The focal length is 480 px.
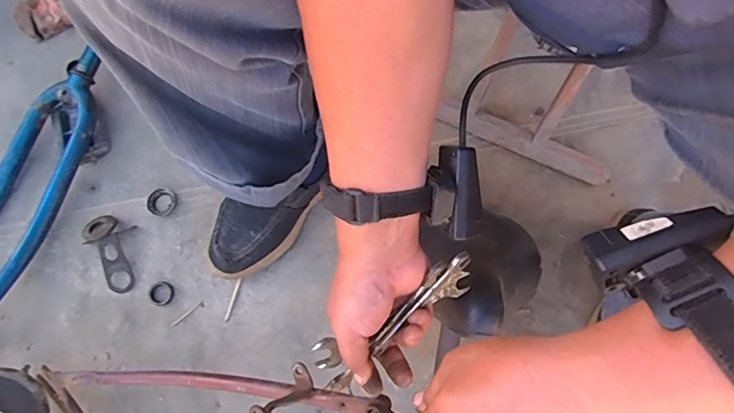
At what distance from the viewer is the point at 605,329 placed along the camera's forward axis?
0.232 metres

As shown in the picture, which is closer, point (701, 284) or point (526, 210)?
point (701, 284)

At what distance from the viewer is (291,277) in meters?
0.667

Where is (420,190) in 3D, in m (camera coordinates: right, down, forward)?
(0.039, -0.011, 0.352)

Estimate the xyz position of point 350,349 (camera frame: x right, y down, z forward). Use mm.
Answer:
(-13, 112, 378)

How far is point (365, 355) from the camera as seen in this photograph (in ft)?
1.269

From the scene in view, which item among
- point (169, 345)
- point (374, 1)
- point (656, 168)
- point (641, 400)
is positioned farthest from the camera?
point (656, 168)

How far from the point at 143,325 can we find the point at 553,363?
571mm

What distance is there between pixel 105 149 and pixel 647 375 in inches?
28.55

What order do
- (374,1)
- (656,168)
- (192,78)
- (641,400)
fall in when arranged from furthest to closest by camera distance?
(656,168), (192,78), (374,1), (641,400)

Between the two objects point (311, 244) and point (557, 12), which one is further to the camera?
point (311, 244)

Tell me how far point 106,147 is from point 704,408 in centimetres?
74.4

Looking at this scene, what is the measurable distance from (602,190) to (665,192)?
3.53 inches

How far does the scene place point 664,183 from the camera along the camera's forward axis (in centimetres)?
70.5

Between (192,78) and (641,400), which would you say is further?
(192,78)

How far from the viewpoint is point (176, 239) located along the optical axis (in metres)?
0.669

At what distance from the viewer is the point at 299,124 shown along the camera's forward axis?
0.503 meters

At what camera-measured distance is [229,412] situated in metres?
0.608

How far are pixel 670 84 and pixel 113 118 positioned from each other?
69.2cm

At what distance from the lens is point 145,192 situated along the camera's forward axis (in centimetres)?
69.1

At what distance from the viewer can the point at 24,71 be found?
0.757m

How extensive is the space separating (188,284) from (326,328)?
0.643 feet

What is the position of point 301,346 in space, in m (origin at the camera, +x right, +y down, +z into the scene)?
(-0.085, 0.183, 0.633)
